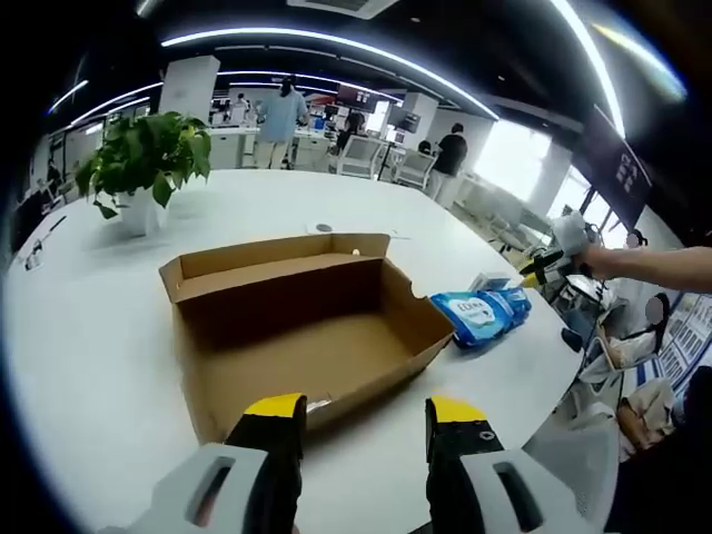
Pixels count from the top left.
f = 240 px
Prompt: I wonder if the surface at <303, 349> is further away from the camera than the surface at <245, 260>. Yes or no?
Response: no

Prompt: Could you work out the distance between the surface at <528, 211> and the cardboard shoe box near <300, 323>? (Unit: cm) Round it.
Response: My estimate is 447cm.

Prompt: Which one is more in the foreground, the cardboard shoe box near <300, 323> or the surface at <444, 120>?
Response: Looks like the cardboard shoe box near <300, 323>.

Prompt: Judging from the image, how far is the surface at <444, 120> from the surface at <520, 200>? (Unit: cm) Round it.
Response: approx 278cm

